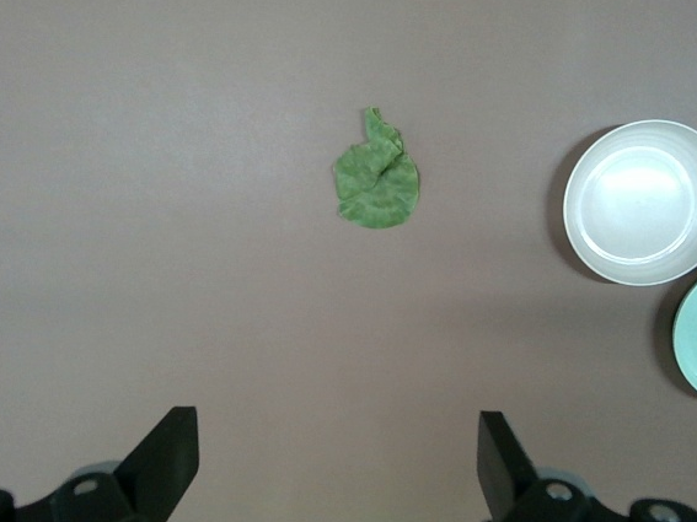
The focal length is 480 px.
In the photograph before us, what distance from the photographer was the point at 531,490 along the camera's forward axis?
109 mm

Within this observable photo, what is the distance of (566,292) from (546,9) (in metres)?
0.344

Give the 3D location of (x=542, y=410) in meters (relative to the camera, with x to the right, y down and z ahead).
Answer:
(0.257, 0.198, 0.619)

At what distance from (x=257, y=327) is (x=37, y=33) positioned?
450 mm

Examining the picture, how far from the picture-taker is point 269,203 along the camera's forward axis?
60.2 cm

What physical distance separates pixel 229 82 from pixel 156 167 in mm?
140

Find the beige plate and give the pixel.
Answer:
(648, 200)

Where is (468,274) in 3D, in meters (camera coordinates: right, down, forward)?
(0.153, 0.017, 0.599)

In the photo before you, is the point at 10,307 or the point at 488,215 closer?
the point at 488,215

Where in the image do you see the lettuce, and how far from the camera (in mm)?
[378, 182], 583 mm

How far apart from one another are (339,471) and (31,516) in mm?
597

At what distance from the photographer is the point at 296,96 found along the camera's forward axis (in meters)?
0.579

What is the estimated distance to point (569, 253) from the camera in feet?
1.921

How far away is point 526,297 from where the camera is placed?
23.55 inches

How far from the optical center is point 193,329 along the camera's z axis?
63.6 cm

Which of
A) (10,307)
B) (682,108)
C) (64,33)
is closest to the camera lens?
(682,108)

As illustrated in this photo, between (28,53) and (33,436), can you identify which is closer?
(28,53)

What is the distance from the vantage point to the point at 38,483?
68.8 centimetres

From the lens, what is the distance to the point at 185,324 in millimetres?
636
